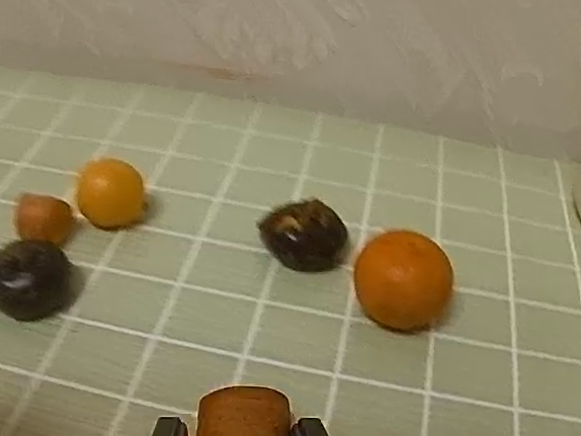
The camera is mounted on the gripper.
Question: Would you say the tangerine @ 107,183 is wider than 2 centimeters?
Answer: yes

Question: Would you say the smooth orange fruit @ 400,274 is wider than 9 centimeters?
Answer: no

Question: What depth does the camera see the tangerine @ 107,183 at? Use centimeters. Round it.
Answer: 35

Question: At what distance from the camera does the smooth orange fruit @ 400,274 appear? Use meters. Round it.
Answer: 0.31

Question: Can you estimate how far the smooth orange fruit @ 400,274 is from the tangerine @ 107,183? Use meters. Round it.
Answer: 0.14

